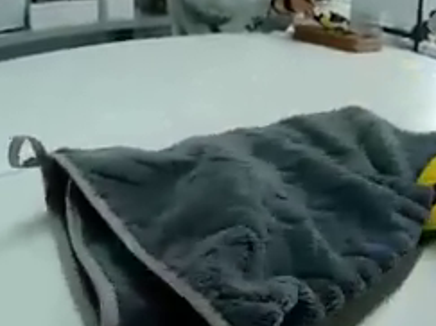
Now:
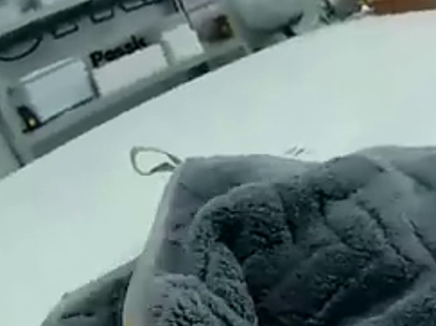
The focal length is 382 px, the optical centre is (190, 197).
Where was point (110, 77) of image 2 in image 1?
[43, 16]
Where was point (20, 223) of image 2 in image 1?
out of view
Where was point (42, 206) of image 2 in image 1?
out of view
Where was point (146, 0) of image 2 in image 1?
out of view
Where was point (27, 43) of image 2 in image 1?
out of view
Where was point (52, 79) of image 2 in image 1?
out of view
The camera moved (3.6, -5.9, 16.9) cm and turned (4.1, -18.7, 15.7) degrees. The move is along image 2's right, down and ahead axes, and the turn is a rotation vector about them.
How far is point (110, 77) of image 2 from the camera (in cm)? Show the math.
In image 1: (43, 16)
Lens distortion: too large to triangulate
Estimated depth ≈ 205.7 cm
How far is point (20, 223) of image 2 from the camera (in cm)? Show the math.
In image 1: out of view, so can't triangulate
Estimated depth ≈ 40.1 cm
